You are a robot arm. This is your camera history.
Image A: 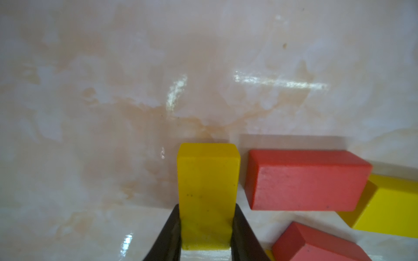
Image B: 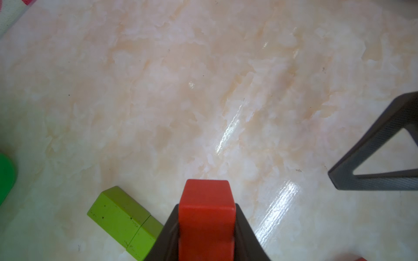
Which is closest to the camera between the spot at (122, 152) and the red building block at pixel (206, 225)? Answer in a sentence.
Between the spot at (122, 152) and the red building block at pixel (206, 225), the lens is nearest to the red building block at pixel (206, 225).
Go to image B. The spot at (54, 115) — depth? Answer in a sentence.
The range from the camera to the spot at (54, 115) is 8.4 inches.
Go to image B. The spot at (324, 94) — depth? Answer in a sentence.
Along the camera's viewing axis, the spot at (324, 94) is 8.2 inches out.
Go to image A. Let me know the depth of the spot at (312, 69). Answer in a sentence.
Measured from the camera, the spot at (312, 69) is 2.8 inches away.
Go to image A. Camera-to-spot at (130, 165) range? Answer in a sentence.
Seen from the camera, the spot at (130, 165) lies at a depth of 3.5 inches.
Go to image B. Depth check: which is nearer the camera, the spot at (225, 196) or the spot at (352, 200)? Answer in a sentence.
For the spot at (225, 196) versus the spot at (352, 200), closer to the camera is the spot at (225, 196).
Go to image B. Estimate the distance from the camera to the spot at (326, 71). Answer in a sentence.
The spot at (326, 71) has a depth from the camera of 8.4 inches.
